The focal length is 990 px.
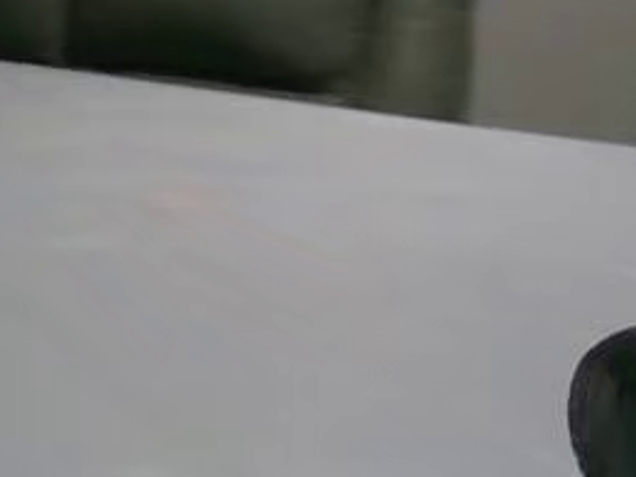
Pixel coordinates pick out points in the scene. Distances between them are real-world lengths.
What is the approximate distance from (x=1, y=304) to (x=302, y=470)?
0.18 metres

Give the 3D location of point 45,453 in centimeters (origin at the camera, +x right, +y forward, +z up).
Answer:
(-9.3, 32.7, -7.3)

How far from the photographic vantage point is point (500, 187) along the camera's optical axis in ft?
2.66

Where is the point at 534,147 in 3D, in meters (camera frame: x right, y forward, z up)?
(0.180, 0.884, 0.075)

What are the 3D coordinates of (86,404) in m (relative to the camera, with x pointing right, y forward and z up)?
(-0.087, 0.365, -0.062)

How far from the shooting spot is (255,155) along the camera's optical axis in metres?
0.81

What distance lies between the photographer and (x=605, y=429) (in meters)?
0.10

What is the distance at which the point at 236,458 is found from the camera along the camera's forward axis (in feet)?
1.11

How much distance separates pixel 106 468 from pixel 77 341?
106 millimetres

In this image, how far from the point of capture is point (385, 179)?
796mm

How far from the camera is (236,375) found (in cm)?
40.6

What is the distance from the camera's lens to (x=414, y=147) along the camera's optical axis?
866mm

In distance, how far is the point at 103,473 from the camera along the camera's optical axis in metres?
0.32

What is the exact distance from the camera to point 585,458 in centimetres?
10.5

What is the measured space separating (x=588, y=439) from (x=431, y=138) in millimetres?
800
